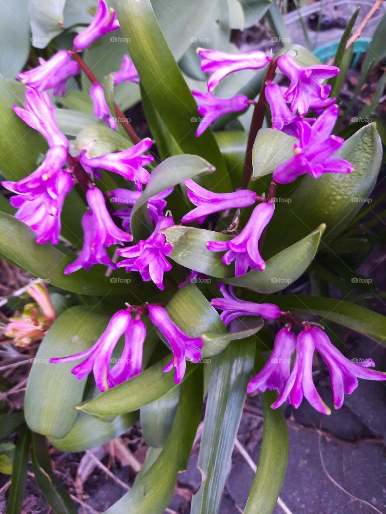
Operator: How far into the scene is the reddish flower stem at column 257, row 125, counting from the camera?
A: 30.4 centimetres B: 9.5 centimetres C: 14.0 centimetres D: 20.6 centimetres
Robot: D
